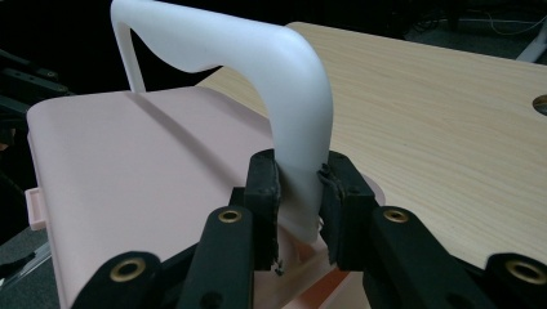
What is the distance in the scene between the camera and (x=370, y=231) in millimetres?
73

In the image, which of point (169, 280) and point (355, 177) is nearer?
point (169, 280)

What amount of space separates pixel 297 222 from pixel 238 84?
1.659ft

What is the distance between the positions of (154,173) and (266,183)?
3.33 inches

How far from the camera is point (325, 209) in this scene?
0.088 metres

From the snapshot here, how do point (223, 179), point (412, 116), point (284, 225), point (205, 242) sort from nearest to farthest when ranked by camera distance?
point (205, 242), point (284, 225), point (223, 179), point (412, 116)

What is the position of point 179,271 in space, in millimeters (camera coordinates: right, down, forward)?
(-22, 27, 65)

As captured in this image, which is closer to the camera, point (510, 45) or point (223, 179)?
point (223, 179)

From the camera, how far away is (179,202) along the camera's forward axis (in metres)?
0.116

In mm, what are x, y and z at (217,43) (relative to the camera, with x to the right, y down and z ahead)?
(-18, -36, 90)

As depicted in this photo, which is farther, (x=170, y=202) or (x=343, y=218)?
(x=170, y=202)

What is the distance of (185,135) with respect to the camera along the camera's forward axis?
0.563 feet

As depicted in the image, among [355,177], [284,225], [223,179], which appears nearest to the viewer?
[355,177]

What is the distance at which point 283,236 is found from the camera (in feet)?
0.343

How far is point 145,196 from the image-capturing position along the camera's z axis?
121 millimetres

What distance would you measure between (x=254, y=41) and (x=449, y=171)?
1.079 ft

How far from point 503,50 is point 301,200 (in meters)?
1.814

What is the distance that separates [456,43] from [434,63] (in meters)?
1.377

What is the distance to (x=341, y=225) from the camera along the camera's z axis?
7.6 cm

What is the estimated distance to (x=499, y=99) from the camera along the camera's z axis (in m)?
0.380

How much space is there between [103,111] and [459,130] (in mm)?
398

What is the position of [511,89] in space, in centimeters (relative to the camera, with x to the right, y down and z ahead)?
(33.2, -9.0, 38.8)

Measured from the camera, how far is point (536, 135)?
0.330 metres
